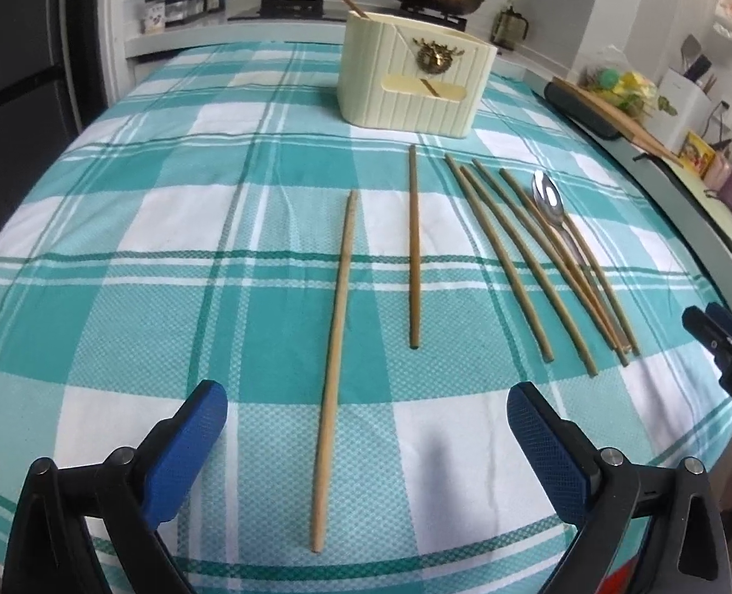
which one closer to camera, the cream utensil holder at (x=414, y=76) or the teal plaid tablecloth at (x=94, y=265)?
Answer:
teal plaid tablecloth
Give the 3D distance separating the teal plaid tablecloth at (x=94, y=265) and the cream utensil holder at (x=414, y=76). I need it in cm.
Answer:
33.0
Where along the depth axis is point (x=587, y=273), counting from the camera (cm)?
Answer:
24.3
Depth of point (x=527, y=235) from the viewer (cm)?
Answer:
25.9
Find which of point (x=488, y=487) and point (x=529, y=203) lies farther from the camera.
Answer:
point (x=529, y=203)
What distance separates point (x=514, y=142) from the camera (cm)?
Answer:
39.1
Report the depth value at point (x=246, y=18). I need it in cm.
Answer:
57.4
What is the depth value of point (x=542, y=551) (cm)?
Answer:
10.9
